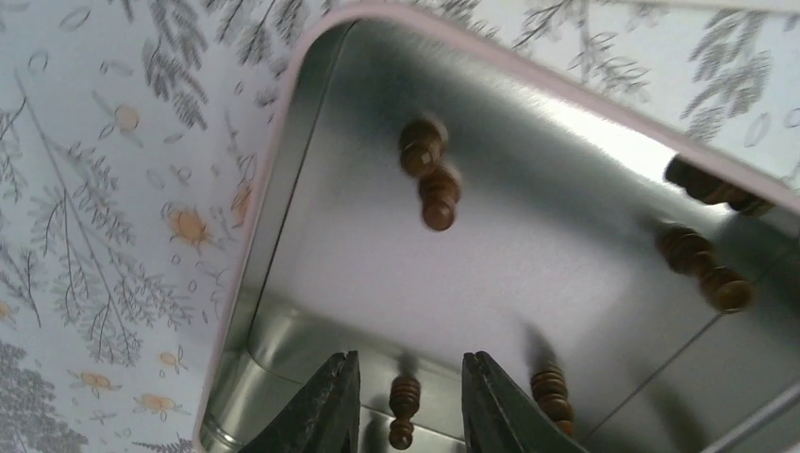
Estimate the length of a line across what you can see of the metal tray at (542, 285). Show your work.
True span: about 19.8 cm
Opposite edges: (258, 216), (702, 331)
Span in the image = sqrt((702 - 258)^2 + (331 - 216)^2) = 459 px
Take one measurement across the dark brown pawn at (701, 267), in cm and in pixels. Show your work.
True span: about 3.7 cm
Opposite edges: (665, 231), (744, 308)
Span in the image = sqrt((744 - 665)^2 + (308 - 231)^2) = 110 px
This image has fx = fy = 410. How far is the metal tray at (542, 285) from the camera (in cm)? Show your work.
Depth = focal length * true span / span in the image = 410 * 19.8 / 459 = 17.7 cm
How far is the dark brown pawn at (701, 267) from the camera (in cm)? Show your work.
Depth = focal length * true span / span in the image = 410 * 3.7 / 110 = 13.8 cm
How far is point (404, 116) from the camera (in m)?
0.15
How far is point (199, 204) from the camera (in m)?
0.17
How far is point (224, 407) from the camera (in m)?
0.19
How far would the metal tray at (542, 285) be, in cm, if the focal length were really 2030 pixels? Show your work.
Depth = focal length * true span / span in the image = 2030 * 19.8 / 459 = 87.6 cm
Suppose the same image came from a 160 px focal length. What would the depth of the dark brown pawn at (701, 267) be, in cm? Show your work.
Depth = focal length * true span / span in the image = 160 * 3.7 / 110 = 5.4 cm
